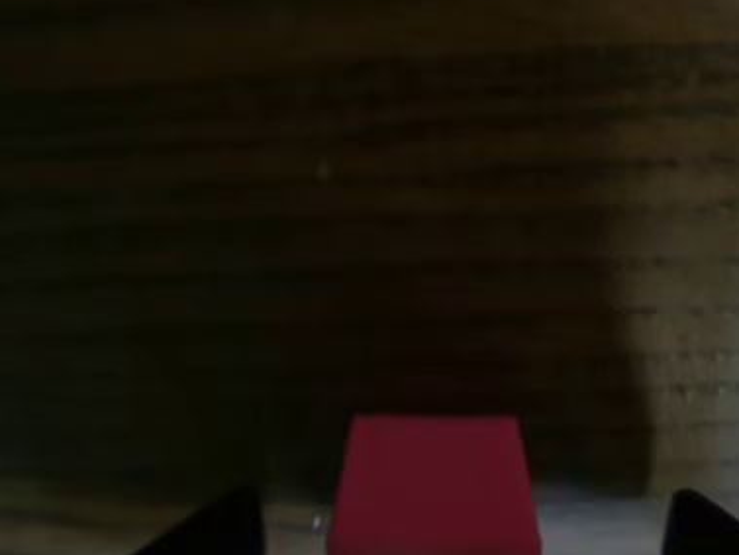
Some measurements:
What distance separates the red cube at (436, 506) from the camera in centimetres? 7.8 centimeters
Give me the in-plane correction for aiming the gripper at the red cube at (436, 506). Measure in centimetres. left 0.2 centimeters and up 1.7 centimeters
